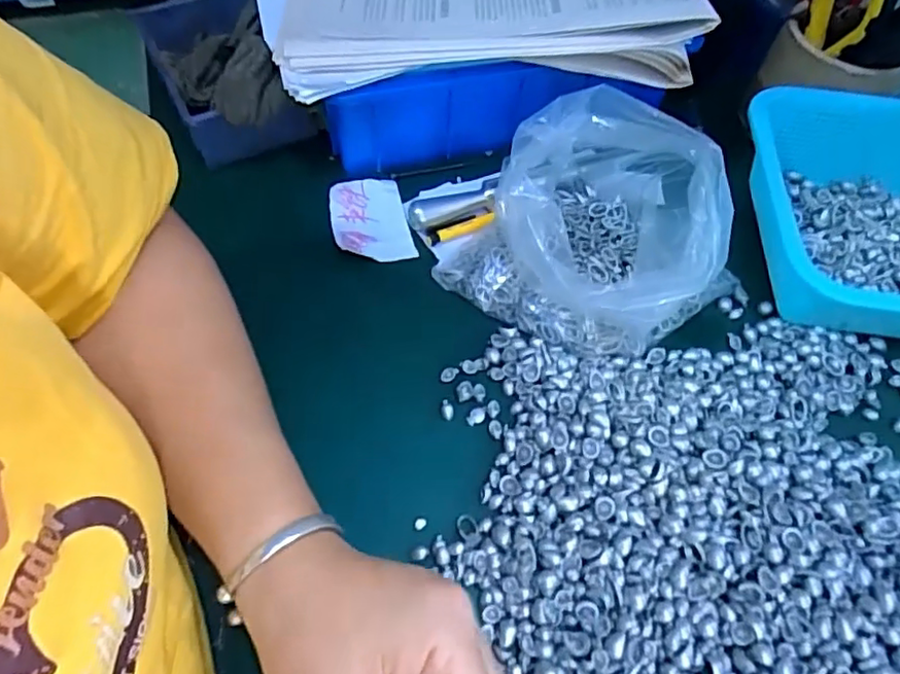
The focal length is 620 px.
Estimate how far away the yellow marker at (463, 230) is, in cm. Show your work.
Opposite edges: (428, 245), (494, 211)
Real span parallel to the image plane ≈ 5.3 cm
Span in pixels = √((494 − 428)² + (245 − 211)²) = 74 px
Depth = focal length × real span / span in pixels = 620 × 5.3 / 74 = 44.4 cm
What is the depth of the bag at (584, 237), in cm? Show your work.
Opposite edges: (508, 154), (730, 287)
Real span parallel to the image plane ≈ 16.8 cm
Span in pixels = √((730 − 508)² + (287 − 154)²) = 259 px
Depth = focal length × real span / span in pixels = 620 × 16.8 / 259 = 40.2 cm
